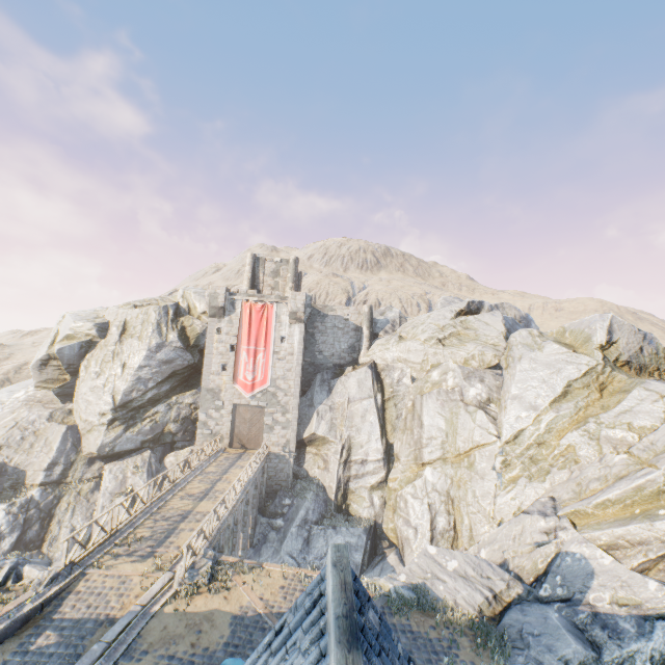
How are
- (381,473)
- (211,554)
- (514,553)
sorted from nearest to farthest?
(211,554) < (514,553) < (381,473)

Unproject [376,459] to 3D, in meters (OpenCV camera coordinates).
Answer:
(3.59, 10.36, 27.06)

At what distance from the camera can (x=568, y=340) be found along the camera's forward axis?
22859 millimetres

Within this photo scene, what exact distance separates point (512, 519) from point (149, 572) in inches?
625

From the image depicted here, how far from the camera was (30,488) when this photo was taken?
27016 mm

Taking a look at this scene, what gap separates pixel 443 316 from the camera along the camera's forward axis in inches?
1305

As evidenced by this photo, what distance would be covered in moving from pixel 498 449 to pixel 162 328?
1177 inches

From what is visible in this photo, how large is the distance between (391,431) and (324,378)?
338 inches

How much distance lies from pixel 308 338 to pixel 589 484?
24608mm

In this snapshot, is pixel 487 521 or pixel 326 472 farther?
pixel 326 472

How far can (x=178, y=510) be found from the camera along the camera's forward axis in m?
17.3

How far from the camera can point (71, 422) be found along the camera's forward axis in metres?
31.8

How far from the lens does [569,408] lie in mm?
19359

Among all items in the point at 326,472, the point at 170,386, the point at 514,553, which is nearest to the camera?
the point at 514,553

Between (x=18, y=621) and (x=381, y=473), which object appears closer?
(x=18, y=621)

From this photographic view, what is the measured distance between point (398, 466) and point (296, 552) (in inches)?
384

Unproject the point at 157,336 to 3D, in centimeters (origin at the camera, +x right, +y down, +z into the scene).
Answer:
(-1657, 34, 3147)

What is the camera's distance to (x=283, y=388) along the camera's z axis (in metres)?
30.8

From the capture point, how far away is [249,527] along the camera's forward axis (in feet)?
85.7

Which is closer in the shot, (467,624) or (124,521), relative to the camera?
(467,624)

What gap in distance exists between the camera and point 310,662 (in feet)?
6.79

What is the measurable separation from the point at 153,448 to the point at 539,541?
1196 inches

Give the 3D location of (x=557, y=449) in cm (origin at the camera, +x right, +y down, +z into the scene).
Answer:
(1237, 643, 1828)
